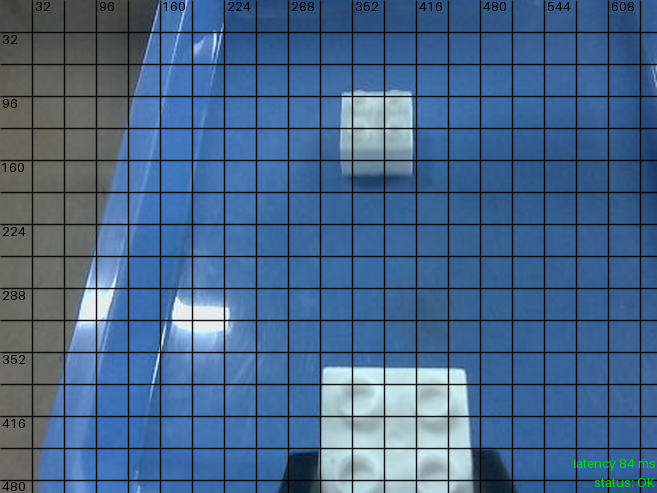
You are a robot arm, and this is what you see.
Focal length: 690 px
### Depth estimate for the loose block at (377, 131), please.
Approx. 11.8 inches.

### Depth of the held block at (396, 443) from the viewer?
Approx. 5.7 inches.

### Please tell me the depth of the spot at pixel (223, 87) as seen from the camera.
Approx. 13.7 inches.

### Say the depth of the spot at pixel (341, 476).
Approx. 5.6 inches.

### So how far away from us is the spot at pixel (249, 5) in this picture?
Approx. 14.8 inches.

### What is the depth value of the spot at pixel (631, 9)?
Approx. 13.8 inches.

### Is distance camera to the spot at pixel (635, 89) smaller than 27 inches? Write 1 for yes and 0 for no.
1

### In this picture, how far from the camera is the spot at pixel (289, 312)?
Approx. 11.1 inches.

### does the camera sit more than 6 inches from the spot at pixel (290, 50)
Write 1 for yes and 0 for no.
1

